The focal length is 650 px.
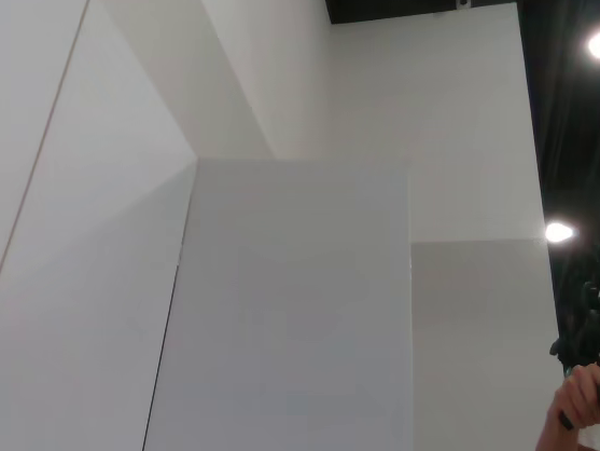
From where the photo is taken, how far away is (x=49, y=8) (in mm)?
795

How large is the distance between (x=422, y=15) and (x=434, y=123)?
1.835ft

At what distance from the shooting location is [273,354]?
3.355 ft

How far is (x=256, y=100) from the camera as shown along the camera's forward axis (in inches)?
66.28

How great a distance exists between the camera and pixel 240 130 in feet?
5.093

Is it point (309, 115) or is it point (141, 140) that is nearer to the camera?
point (141, 140)

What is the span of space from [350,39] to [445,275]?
1114 millimetres

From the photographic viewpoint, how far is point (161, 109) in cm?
108.0

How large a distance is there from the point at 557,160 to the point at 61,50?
12.951 ft

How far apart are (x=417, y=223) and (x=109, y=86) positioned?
138.3 centimetres

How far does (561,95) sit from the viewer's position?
152.11 inches

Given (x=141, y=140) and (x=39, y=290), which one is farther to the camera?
(x=141, y=140)

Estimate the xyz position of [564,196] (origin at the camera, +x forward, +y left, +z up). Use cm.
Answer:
(455.4, -179.6, 19.4)

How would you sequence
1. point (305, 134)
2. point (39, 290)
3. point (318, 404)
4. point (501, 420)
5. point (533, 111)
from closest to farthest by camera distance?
1. point (39, 290)
2. point (318, 404)
3. point (501, 420)
4. point (305, 134)
5. point (533, 111)

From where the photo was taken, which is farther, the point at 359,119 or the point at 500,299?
the point at 359,119

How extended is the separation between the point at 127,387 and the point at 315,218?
1.393ft

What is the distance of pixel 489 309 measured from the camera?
1.935 metres

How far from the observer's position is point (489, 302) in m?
1.945

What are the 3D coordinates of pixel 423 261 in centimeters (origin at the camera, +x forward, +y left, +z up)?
(205.5, -38.5, -11.3)

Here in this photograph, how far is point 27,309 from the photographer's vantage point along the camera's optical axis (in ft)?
2.366

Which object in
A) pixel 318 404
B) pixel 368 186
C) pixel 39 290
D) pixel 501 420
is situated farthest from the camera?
pixel 501 420

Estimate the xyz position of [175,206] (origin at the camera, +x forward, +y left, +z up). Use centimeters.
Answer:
(110.9, 21.2, 3.2)

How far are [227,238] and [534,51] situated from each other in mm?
3130
